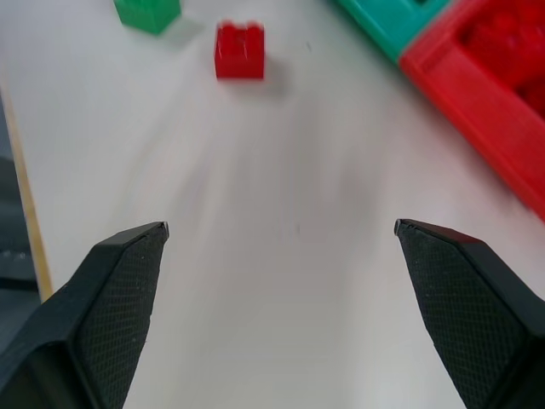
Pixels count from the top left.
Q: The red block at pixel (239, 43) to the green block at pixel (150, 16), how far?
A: 0.068 m
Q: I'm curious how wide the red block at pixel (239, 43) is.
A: 0.031 m
